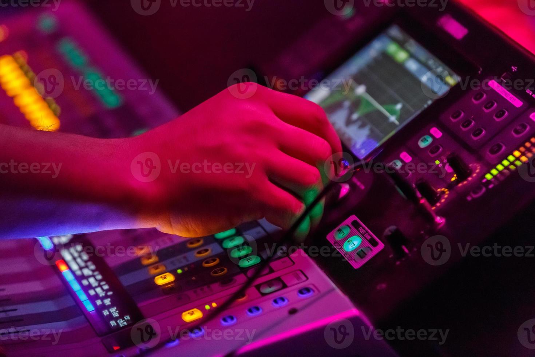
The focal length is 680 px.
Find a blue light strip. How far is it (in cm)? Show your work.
Location: (77, 289)
Opposite edges: (64, 270), (92, 310)
Apparent size = √((92 - 64)² + (310 - 270)²) = 49 px
Physical size ≈ 4.3 cm
Depth = focal length · physical size / apparent size = 680 · 4.3 / 49 = 59.7 cm
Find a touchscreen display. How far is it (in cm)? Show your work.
Location: (382, 89)
Opposite edges: (332, 122), (434, 56)
Apparent size = √((434 - 332)² + (122 - 56)²) = 121 px
Physical size ≈ 11.6 cm
Depth = focal length · physical size / apparent size = 680 · 11.6 / 121 = 65.2 cm
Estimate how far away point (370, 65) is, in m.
0.659
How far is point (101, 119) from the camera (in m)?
0.711
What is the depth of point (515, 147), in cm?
58.7
